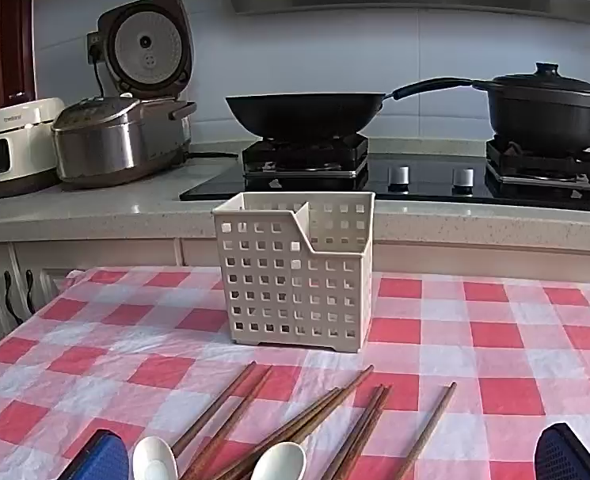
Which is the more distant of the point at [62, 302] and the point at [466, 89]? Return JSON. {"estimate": "point at [466, 89]"}
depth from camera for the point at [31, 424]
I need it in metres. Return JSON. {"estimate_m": 0.387}
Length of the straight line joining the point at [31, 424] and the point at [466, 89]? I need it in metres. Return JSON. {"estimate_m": 1.119}
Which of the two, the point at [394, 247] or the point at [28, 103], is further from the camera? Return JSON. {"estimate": "point at [28, 103]"}
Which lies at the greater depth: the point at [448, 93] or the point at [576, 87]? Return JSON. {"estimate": "point at [448, 93]"}
